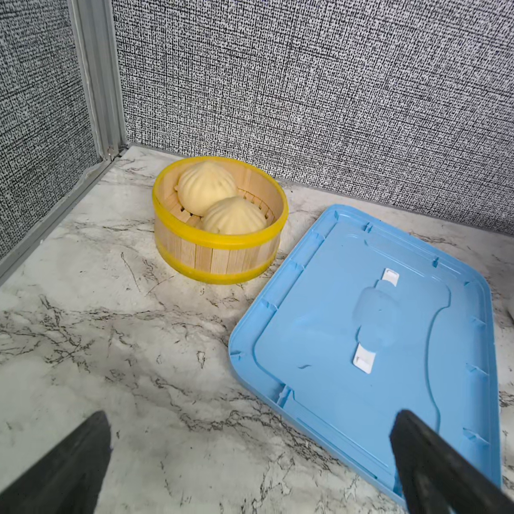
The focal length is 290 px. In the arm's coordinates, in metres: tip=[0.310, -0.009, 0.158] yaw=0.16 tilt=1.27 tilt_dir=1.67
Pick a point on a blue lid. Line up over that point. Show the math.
Blue lid: at (364, 334)
Spot straight below the gripper: (208, 509)
Error right in the picture ≈ 0.157 m
Error up in the picture ≈ 0.142 m
Picture right, in the arm's axes = (cos(yaw), sin(yaw)) = (cos(0.16), sin(0.16)) = (0.987, 0.159)
Picture up, in the arm's axes = (-sin(yaw), cos(yaw)) = (-0.159, 0.987)
Move = error right · picture right + error up · picture up = 0.157 · (0.987, 0.159) + 0.142 · (-0.159, 0.987) = (0.132, 0.165) m
Goal = tip + move = (0.310, -0.009) + (0.132, 0.165) = (0.442, 0.156) m
Length of the move = √(0.132² + 0.165²) = 0.211 m
Lined up to begin with (within 0.02 m)? 0.211 ≥ 0.02, so no
